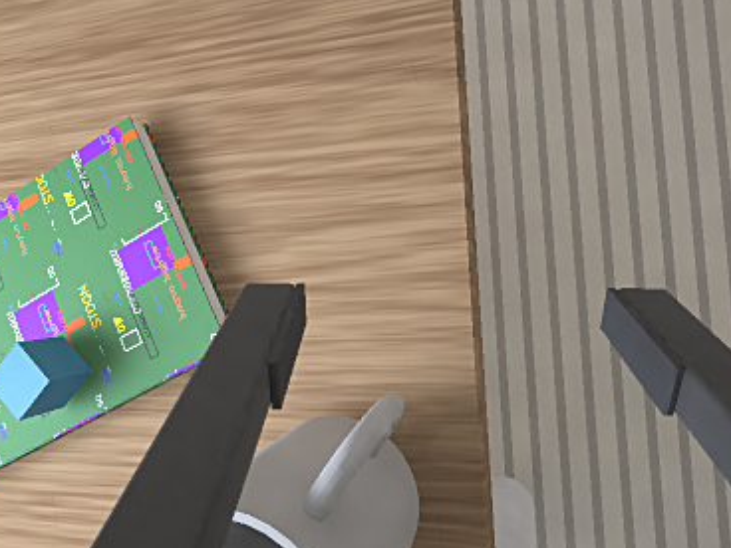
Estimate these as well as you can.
**If you measured from the camera, how much farther would the spot at 545,398 be than the book at 56,276? Answer in centimeters.**
52.5

**How far away from the viewer does the mug at 318,539 sit? Answer in centimeters.**
17.6

**What is the true 3D distance from the book at 56,276 to the block at 38,376? Answer in centimeters.**
6.0

**What's the camera's distance to the spot at 392,48? Answer in centimeters.**
26.9

**How far is the block at 38,376 from where the picture was taken? Answer in centimeters.**
27.9

**Camera-to-spot at 527,100 range? Answer in centimeters.**
83.7

